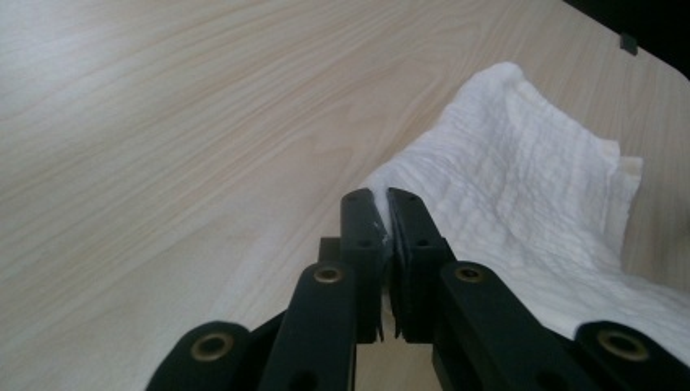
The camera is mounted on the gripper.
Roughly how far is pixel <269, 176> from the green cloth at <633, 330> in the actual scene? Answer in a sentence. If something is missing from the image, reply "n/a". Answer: n/a
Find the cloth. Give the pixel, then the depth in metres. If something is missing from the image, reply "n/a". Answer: <519, 188>, 0.222 metres
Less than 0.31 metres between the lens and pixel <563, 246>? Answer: Yes.
